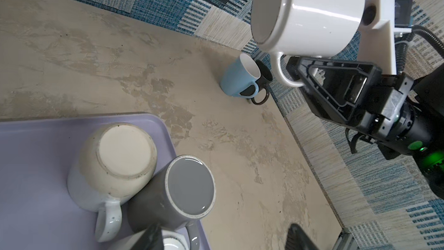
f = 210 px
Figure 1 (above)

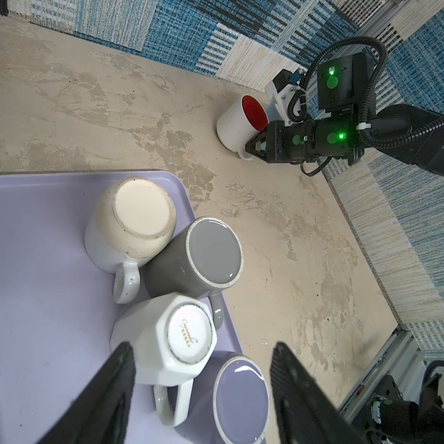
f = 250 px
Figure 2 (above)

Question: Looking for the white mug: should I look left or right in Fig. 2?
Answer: left

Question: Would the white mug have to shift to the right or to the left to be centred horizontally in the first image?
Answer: right

